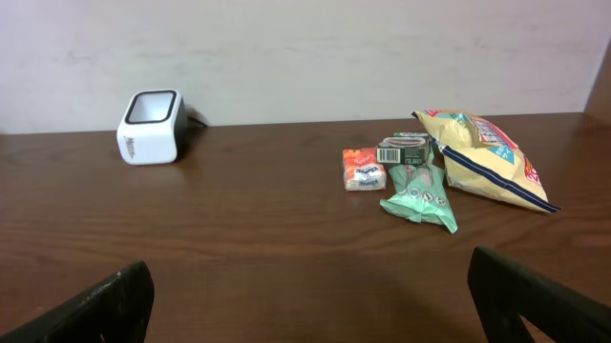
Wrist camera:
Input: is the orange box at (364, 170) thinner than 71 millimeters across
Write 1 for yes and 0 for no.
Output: 1
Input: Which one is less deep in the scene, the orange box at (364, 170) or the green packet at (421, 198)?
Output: The green packet
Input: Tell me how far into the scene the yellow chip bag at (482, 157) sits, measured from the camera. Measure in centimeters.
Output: Approx. 35.1 centimeters
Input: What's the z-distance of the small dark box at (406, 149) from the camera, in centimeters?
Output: Approx. 39.6 centimeters
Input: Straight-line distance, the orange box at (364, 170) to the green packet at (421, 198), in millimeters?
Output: Approx. 89 millimeters
